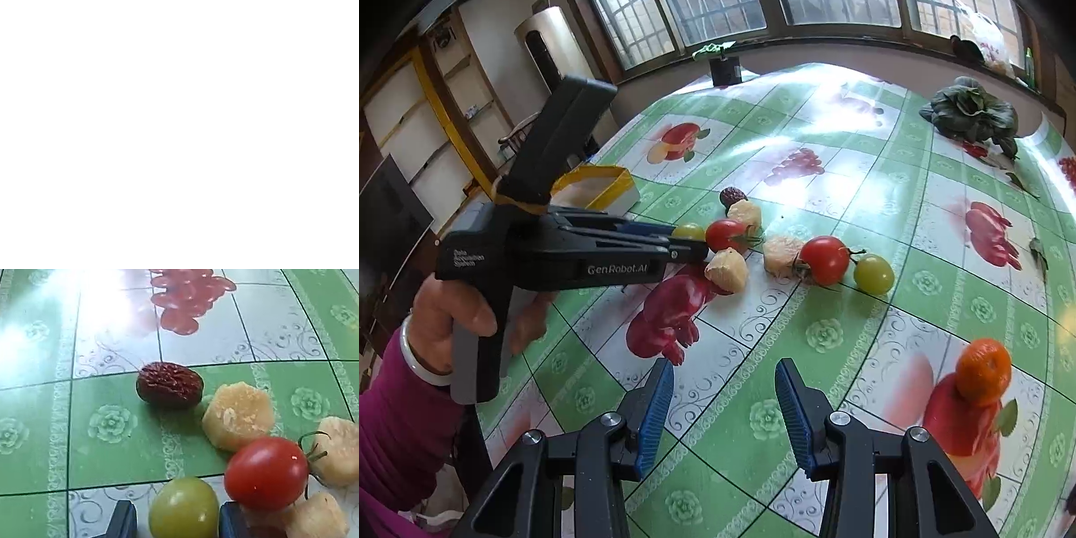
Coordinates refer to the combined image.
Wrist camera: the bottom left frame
From the camera's point of view, which is nearer: the worktop at (x=94, y=362) or the green tomato at (x=185, y=514)? Answer: It's the green tomato.
Is the red tomato at (x=266, y=474) small enough across to fit a 2 cm opening? Answer yes or no. Answer: no
How far from the green tomato at (x=185, y=514) is the worktop at (x=94, y=362)? A rough figure will do. Answer: Best guess: 10 cm.
